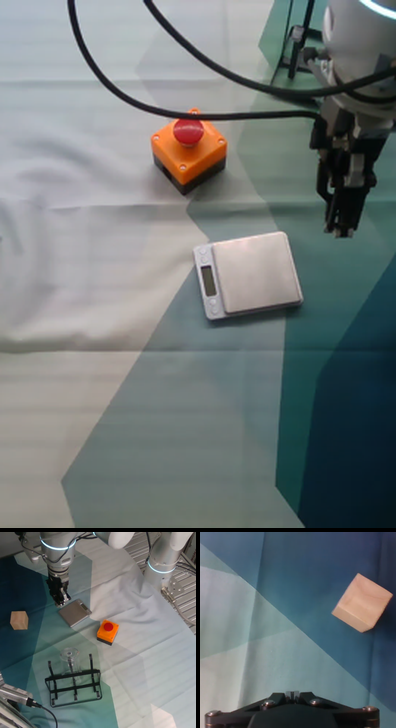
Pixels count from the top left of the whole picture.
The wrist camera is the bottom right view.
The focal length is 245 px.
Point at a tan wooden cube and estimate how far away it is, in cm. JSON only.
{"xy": [362, 602], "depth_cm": 35.9}
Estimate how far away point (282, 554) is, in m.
0.431
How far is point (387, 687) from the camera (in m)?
0.401
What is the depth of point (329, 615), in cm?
41.7
